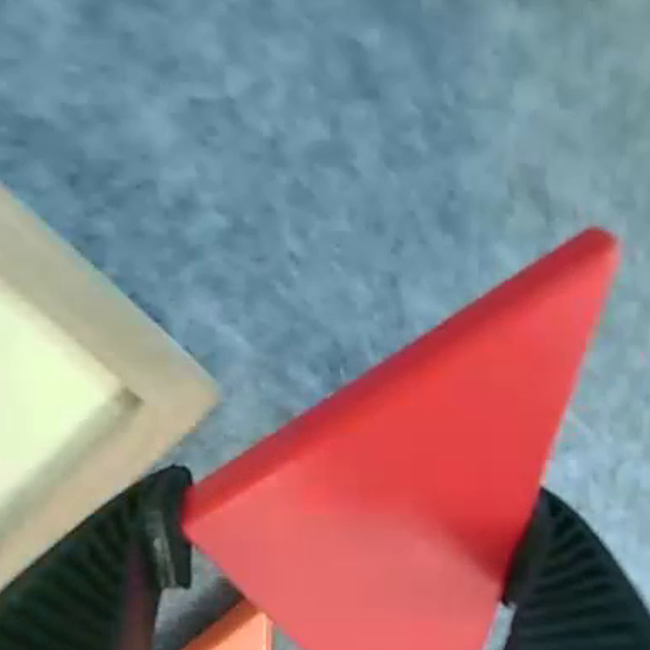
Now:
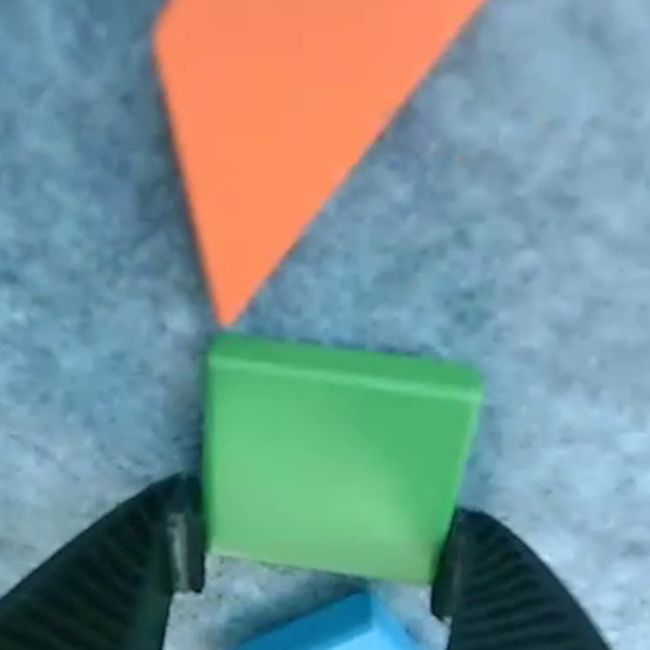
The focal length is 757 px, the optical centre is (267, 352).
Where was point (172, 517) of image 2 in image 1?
on the gripper
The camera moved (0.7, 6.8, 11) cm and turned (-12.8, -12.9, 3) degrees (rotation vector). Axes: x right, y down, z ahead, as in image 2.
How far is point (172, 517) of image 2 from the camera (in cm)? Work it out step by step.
Same point in image 1: it moves with the camera, so can't triangulate
Estimated depth ≈ 11.0 cm
